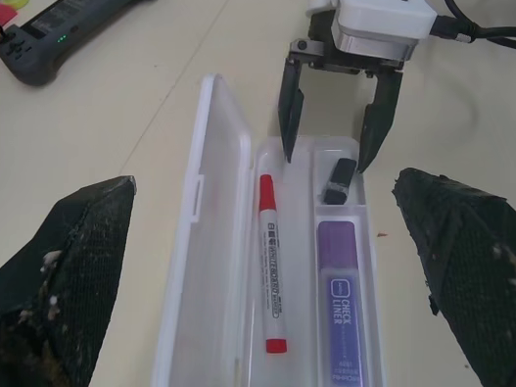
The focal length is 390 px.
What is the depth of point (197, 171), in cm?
21.5
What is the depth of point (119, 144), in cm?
38.2
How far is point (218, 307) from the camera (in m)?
0.250
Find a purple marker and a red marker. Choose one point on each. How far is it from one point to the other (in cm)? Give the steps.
Purple marker: at (341, 335), depth ≈ 24.6 cm
Red marker: at (273, 323), depth ≈ 25.8 cm
Gap across the image ≈ 4.2 cm
Depth gap = 25.8 − 24.6 = 1.2 cm
Total distance = √(gap across the image² + depth gap²) = √(4.2² + 1.2²) = 4.4 cm
